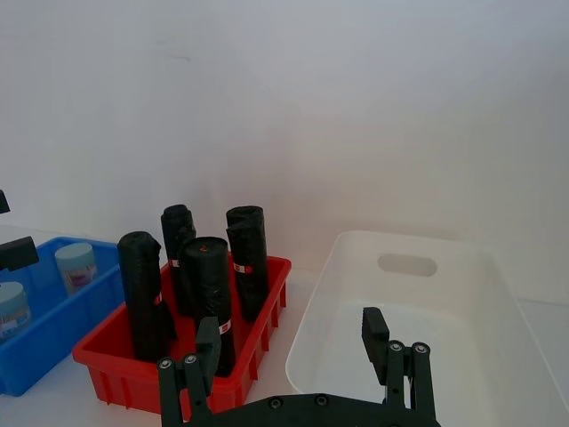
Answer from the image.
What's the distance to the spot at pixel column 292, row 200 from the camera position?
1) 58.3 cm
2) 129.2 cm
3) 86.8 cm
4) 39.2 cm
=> 1) 58.3 cm
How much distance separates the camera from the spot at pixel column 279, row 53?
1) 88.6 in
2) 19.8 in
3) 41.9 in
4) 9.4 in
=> 2) 19.8 in
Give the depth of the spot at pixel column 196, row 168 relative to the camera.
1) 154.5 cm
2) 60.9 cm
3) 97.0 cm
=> 2) 60.9 cm
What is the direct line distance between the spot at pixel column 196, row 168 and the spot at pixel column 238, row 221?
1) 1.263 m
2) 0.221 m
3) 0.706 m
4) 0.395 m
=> 2) 0.221 m
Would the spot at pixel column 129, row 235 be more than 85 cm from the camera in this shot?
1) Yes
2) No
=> 2) No
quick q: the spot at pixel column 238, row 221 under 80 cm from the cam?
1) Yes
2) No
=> 1) Yes
